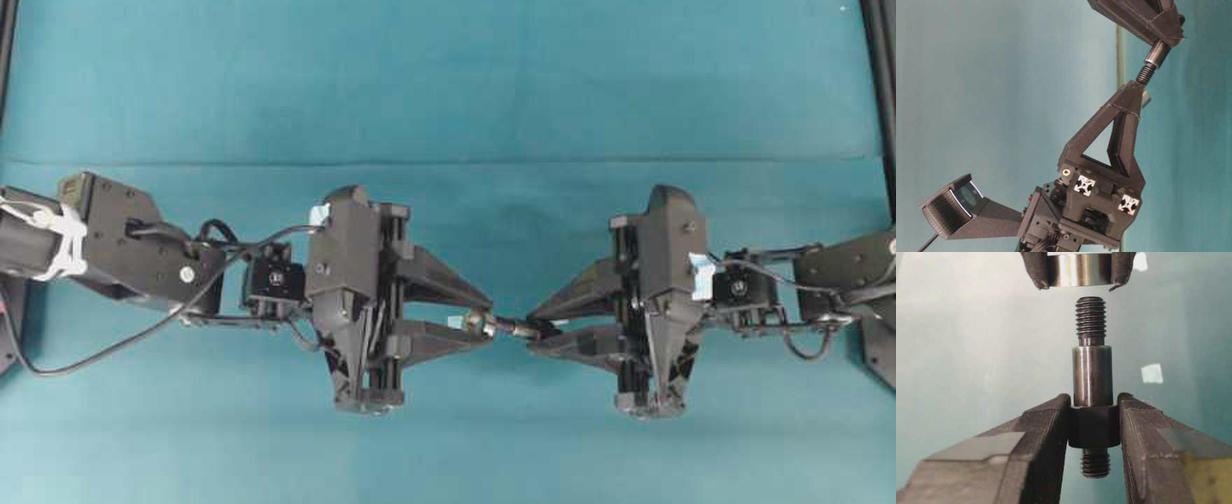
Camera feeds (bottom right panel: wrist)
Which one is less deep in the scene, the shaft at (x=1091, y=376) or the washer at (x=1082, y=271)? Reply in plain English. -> Between the shaft at (x=1091, y=376) and the washer at (x=1082, y=271), the one more in the foreground is the washer.
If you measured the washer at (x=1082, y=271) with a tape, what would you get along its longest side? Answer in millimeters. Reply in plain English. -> Along its longest axis, the washer at (x=1082, y=271) measures 19 mm.
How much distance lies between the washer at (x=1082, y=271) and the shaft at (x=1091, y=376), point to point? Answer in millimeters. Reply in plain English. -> Measured point to point, the washer at (x=1082, y=271) and the shaft at (x=1091, y=376) are 41 mm apart.
